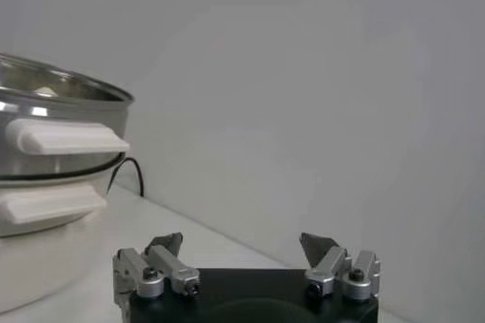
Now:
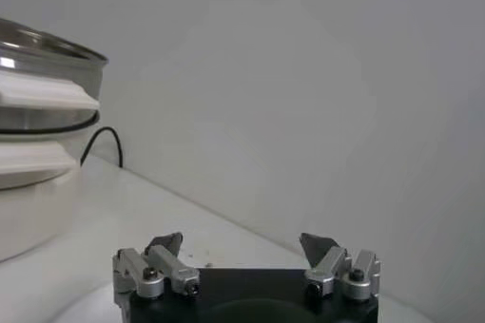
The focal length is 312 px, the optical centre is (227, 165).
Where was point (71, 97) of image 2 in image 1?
[103, 141]
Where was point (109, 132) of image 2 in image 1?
[131, 162]
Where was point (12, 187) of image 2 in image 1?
[45, 229]
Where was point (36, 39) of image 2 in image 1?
[65, 78]
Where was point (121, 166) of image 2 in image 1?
[142, 195]
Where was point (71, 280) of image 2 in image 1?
[101, 319]
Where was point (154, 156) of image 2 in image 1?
[175, 184]
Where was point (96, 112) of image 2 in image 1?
[124, 151]
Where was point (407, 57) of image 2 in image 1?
[430, 80]
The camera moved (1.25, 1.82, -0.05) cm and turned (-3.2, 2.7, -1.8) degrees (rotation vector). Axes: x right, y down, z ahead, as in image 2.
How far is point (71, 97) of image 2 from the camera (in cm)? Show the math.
Match in image 1: (103, 141)
Lens distortion: small
With the camera's turn undone = (103, 141) rotated by (3.2, -2.7, 1.8) degrees = (86, 118)
Disparity in y = 118 - 97 = 21 px
Pixels from centre = 118 - 165 = -47 px
Depth = (focal length * move down - pixels from centre * move ahead) / disparity = (312 * 1.82 - (-47) * (-0.05)) / 21 = (567.84 - 2.35) / 21 = 565.49 / 21 = 26.9 cm
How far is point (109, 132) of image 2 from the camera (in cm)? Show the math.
Match in image 1: (131, 162)
Lens distortion: small
With the camera's turn undone = (131, 162) rotated by (3.2, -2.7, 1.8) degrees = (115, 141)
Disparity in y = 141 - 132 = 9 px, too small to triangulate
Depth by eye ≈ 64.9 cm
